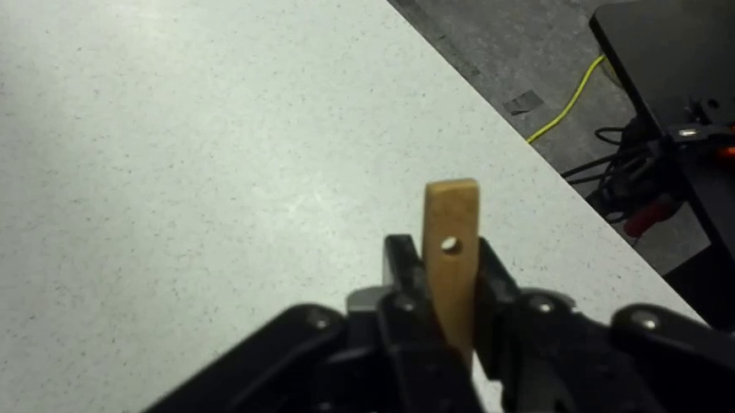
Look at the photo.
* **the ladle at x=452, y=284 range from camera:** 151mm
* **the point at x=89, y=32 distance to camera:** 421mm
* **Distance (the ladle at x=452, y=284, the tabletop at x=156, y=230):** 256mm
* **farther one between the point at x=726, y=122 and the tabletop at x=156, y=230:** The point at x=726, y=122
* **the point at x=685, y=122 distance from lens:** 620mm
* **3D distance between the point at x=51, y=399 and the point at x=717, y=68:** 670mm
